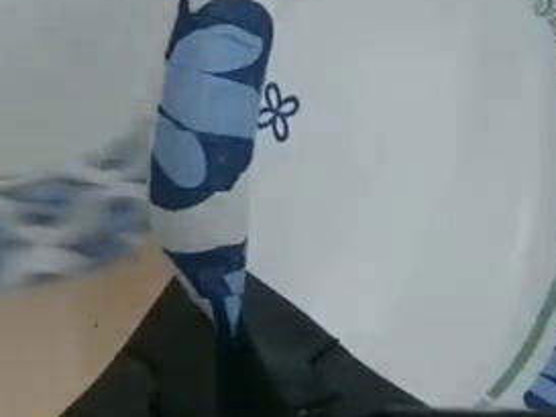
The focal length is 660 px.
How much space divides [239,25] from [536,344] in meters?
0.136

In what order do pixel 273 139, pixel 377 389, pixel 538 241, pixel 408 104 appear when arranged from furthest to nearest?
pixel 538 241, pixel 408 104, pixel 273 139, pixel 377 389

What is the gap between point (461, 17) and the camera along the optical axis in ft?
0.569

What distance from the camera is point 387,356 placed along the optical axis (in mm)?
165

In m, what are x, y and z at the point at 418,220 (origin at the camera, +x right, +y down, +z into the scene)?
(0.033, 0.003, 0.174)

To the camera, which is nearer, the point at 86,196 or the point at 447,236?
the point at 447,236

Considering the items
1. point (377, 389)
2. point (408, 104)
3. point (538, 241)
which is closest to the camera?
point (377, 389)

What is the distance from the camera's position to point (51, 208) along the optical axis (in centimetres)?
19.8

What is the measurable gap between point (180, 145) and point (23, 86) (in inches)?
5.16

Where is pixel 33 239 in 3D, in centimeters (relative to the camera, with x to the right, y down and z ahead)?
(-7.6, 1.0, 19.6)

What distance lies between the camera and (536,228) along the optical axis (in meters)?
0.191

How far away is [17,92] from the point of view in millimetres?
191

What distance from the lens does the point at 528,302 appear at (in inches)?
7.43

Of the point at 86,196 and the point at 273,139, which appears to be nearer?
the point at 273,139

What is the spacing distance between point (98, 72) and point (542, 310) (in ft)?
0.467

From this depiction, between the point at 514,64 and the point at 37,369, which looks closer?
the point at 514,64

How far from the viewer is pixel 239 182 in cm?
8.6

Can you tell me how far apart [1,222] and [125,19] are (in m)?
0.078

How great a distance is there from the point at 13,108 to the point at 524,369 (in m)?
0.157

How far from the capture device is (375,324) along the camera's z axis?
0.165 m

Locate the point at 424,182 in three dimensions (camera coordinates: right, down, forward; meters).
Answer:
(0.035, -0.007, 0.174)

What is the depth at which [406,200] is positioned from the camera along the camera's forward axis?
0.562ft
